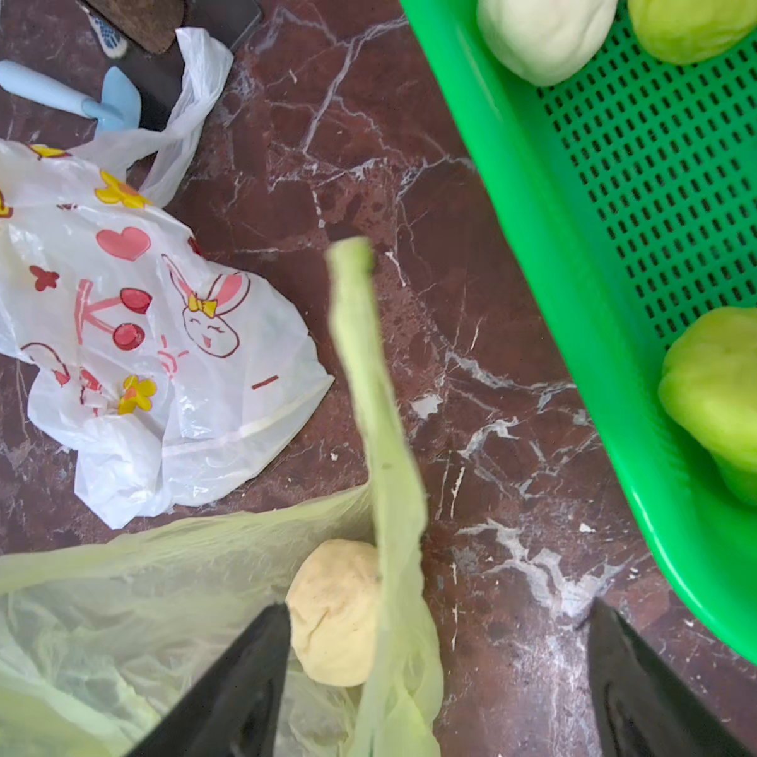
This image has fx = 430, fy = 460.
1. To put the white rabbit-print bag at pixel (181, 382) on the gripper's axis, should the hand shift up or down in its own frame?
Down
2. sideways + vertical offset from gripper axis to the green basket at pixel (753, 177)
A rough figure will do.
Right by 16 cm / up by 8 cm
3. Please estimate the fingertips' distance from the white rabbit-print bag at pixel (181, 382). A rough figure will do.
30 cm
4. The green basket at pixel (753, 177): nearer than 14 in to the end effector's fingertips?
Yes
